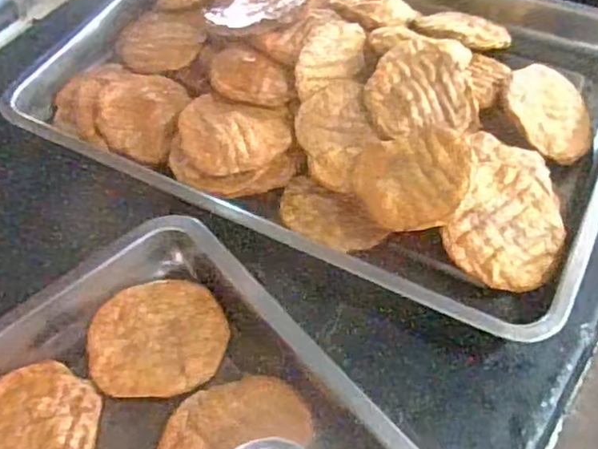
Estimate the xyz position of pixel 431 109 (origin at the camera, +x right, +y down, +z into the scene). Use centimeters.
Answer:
(12.0, -10.4, 56.5)

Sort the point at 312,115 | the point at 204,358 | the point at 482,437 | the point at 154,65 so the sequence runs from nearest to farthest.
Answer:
the point at 482,437 < the point at 204,358 < the point at 312,115 < the point at 154,65

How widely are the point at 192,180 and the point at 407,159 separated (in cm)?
19.6

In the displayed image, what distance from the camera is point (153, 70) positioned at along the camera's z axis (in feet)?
2.238

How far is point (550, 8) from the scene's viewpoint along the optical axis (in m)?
0.701

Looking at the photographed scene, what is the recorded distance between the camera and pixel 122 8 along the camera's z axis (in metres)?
0.757

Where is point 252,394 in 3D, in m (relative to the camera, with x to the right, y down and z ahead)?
(-0.035, 0.132, 0.511)

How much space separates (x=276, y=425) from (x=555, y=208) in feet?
0.935

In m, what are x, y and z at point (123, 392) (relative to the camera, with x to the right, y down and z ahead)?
(-0.136, 0.131, 0.519)

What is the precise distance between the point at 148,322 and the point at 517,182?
33.0 centimetres

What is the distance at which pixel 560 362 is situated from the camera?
0.499 m

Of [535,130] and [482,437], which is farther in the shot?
[535,130]

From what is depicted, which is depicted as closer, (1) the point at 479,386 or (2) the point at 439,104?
(1) the point at 479,386

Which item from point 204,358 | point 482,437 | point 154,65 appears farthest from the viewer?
point 154,65

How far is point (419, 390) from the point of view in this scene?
19.86 inches

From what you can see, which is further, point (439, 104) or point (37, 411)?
point (439, 104)

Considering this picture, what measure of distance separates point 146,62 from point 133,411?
1.185 ft

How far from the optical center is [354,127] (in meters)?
0.586

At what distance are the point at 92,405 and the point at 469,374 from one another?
0.969ft

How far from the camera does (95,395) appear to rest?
518mm

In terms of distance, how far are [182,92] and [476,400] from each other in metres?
0.412

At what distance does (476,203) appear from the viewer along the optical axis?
0.515m

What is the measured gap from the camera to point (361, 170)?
0.560 m
